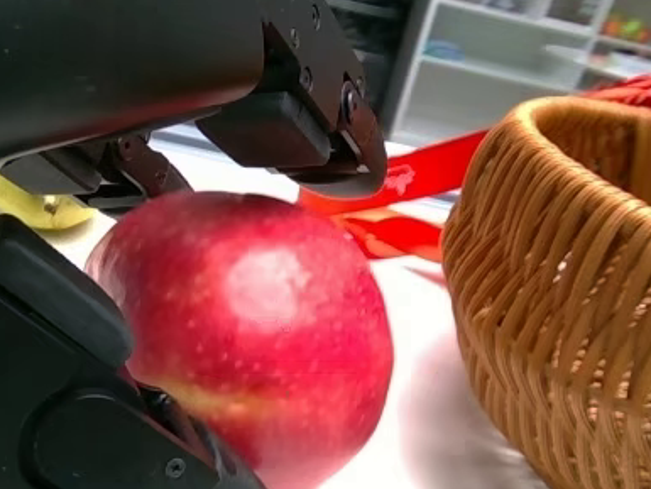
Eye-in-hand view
what is distance of the wicker basket at <621, 300> to the camera
A rough figure will do.
Answer: 14cm
Seen from the camera, which is farther off, the red apple at <266, 317> or point <489, 183>?
Answer: point <489, 183>
Compute the depth of point <514, 471> in camera coordinates. A rough figure will do.
Answer: 20cm
Between point <530, 170> and point <32, 39>, which is at greater depth?
Answer: point <530, 170>
